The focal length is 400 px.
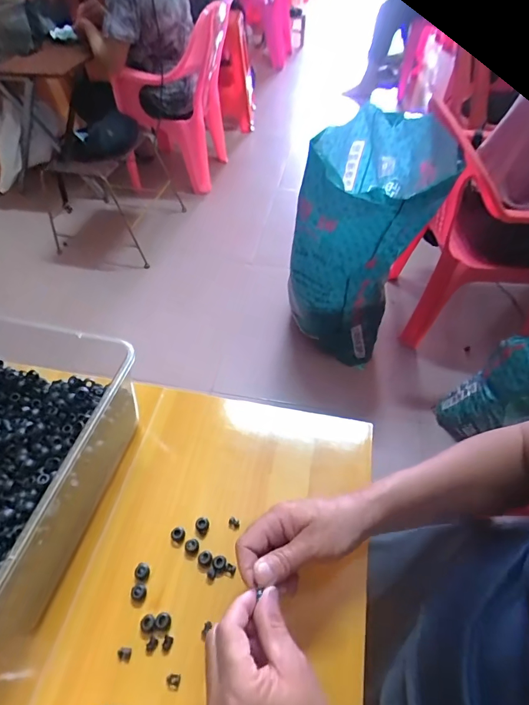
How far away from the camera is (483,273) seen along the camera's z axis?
1065mm

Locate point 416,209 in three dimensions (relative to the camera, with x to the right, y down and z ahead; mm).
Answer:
(313, -295, 828)

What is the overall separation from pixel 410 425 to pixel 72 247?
54.57 inches

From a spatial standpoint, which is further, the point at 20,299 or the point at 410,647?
the point at 20,299

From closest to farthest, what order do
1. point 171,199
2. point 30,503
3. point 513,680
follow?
point 513,680 < point 30,503 < point 171,199

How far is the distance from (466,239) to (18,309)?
1498 millimetres

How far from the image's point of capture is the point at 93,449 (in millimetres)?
433

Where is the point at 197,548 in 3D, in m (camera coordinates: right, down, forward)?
(-0.076, 0.222, 0.452)

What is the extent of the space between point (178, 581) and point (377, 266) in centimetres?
83.0

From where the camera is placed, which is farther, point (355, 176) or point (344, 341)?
point (344, 341)

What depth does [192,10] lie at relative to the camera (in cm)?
146.9

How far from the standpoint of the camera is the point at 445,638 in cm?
43.4

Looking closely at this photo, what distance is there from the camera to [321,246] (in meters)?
1.002

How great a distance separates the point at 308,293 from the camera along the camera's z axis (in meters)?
1.058

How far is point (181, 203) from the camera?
5.789ft

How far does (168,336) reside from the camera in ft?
5.785

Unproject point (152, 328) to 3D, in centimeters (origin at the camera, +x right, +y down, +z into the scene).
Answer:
(-48.2, -10.5, 172.9)

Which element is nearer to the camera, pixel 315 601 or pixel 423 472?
pixel 423 472

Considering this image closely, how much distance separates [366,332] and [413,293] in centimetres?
43.3

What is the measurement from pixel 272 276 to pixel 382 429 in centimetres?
73.9

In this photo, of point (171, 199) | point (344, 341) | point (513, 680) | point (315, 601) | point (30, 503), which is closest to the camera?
point (513, 680)

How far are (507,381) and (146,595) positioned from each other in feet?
2.903

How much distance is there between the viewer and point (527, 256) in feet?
3.586
